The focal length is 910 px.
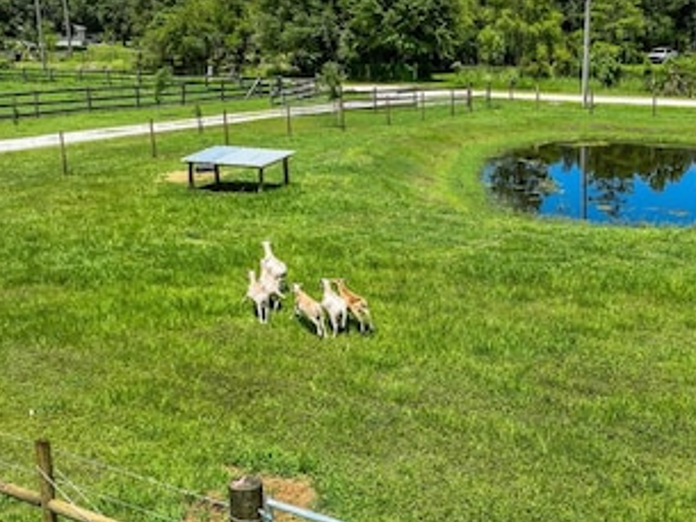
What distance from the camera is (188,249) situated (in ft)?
47.6

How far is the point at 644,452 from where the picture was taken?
7.16 meters

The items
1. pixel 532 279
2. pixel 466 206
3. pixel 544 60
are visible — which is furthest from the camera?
pixel 544 60

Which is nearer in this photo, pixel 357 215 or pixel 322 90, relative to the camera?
pixel 357 215

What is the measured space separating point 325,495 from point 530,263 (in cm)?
720

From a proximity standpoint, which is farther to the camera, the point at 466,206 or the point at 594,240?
the point at 466,206

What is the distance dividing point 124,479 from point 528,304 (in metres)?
5.77

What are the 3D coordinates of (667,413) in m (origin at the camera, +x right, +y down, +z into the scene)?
(2.85, 1.37, 7.81)

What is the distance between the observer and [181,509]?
6811 mm

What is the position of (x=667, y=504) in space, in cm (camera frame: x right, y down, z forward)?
(230, 177, 630)

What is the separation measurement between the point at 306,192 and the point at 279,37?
4042 centimetres

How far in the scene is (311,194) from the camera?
60.7ft

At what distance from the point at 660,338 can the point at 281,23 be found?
166 ft

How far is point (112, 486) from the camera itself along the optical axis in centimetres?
721

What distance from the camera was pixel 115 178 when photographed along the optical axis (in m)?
20.7

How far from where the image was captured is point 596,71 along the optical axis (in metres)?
50.8

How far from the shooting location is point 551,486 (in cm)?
673

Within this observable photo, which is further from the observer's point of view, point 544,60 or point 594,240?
point 544,60

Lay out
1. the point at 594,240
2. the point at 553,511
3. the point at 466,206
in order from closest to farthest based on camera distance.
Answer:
the point at 553,511
the point at 594,240
the point at 466,206

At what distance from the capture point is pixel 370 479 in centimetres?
703

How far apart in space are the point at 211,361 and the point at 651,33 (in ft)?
219

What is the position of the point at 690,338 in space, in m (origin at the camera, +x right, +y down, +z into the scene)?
(3.82, 0.87, 9.74)

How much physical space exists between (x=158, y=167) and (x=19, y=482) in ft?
50.9
